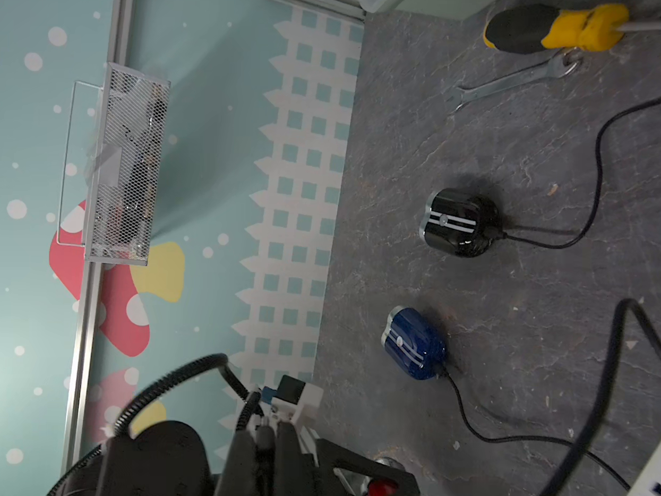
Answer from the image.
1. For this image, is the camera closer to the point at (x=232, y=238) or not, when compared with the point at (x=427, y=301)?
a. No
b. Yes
a. No
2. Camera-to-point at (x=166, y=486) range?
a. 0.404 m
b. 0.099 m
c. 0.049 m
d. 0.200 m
d. 0.200 m
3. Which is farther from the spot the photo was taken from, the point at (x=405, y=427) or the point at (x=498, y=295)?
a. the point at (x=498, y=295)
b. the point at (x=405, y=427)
b. the point at (x=405, y=427)
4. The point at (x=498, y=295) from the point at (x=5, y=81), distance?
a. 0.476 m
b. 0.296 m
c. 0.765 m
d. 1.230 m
c. 0.765 m
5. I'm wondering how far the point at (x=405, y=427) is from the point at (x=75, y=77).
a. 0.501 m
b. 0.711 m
b. 0.711 m
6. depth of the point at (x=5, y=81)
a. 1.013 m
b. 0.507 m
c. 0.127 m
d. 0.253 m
b. 0.507 m
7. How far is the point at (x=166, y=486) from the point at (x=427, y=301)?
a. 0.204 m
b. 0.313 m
b. 0.313 m
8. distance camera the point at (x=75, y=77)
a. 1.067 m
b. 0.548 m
b. 0.548 m
